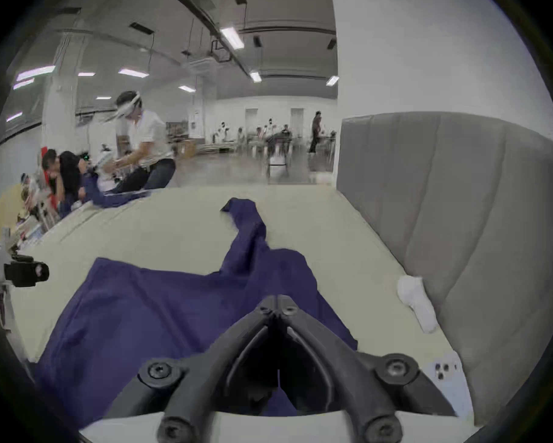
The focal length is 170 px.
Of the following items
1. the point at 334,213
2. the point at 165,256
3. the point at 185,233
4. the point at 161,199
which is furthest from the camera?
the point at 161,199

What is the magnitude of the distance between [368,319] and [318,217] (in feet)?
1.280

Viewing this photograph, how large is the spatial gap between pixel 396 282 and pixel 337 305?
0.164 meters

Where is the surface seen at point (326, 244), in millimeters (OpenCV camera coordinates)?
(136, 63, 449)

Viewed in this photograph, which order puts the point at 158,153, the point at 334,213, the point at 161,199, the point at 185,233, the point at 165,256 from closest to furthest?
the point at 165,256 → the point at 185,233 → the point at 334,213 → the point at 161,199 → the point at 158,153

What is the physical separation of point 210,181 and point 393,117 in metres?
3.045

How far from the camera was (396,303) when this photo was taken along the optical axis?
26.6 centimetres

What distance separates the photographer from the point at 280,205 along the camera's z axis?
2.213 feet

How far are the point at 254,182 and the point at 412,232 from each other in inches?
105.39

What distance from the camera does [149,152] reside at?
105.4cm

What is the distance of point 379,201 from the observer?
484 millimetres

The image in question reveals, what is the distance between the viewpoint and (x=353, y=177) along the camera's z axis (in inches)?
26.88

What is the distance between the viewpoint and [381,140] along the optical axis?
43.4cm

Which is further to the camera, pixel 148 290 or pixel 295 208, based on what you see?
pixel 295 208

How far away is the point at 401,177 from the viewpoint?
366 millimetres

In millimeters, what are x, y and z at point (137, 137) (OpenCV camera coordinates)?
(-1121, -673, 980)

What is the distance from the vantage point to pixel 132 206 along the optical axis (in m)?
0.683

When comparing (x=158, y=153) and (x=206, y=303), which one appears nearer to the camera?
(x=206, y=303)

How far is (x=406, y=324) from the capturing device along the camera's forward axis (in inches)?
8.70

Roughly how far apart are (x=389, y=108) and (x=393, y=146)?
0.272 meters

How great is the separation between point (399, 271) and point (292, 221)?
1.155 feet

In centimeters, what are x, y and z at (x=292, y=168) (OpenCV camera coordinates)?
(37.2, -123.4, 390.7)
